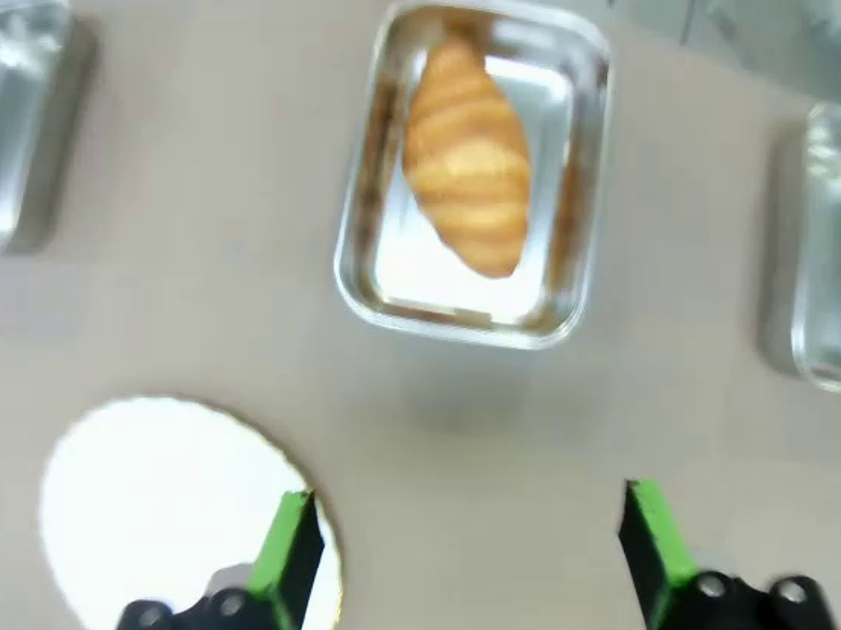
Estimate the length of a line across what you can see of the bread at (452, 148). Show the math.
Actual size ≈ 6.6 cm
Edges: (404, 148), (527, 148)
Size in the image = 527 − 404 = 123 px
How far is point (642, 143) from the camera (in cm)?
31.6
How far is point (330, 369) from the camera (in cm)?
31.6
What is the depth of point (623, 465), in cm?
32.5
